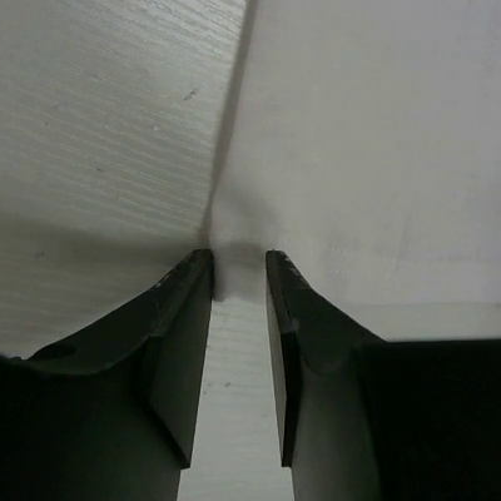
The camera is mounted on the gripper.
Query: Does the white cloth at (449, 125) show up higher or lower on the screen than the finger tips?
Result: higher
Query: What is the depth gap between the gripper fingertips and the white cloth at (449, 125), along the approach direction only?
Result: 6.1 centimetres
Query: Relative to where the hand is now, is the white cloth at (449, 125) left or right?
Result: right
